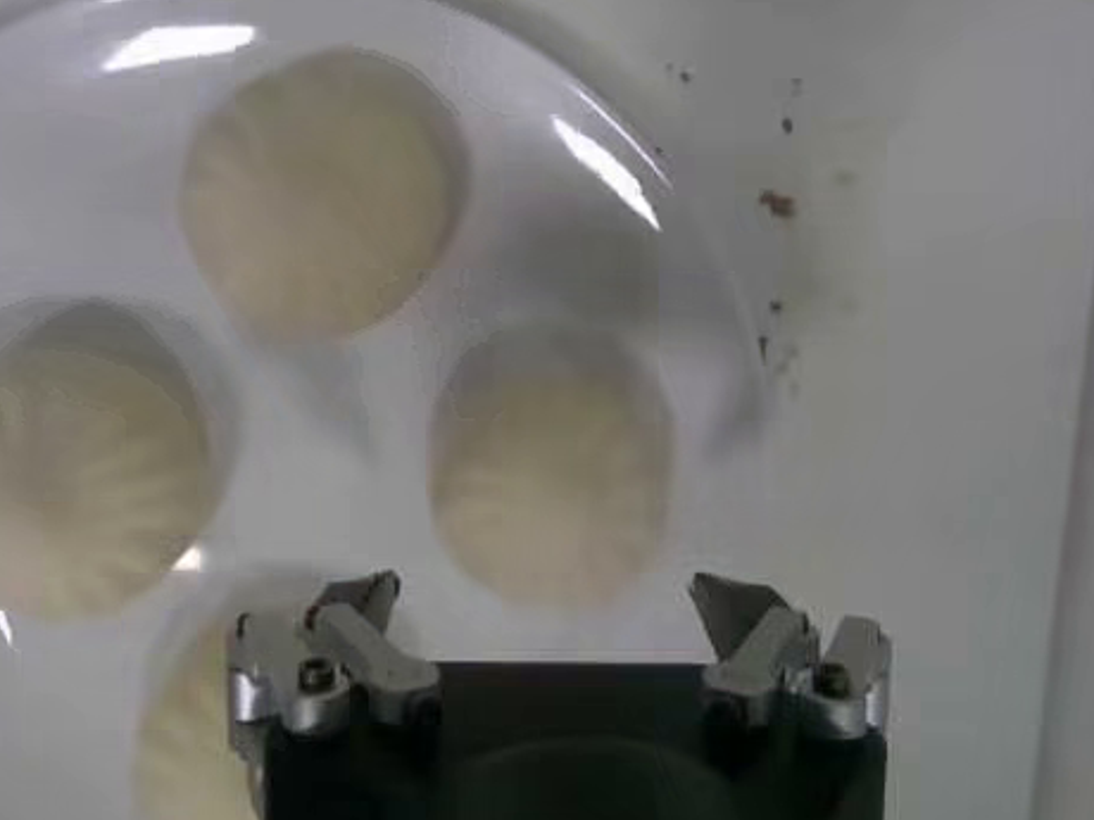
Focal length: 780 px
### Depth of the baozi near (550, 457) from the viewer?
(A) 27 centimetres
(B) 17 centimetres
(A)

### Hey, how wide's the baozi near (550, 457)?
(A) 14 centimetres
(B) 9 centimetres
(B)

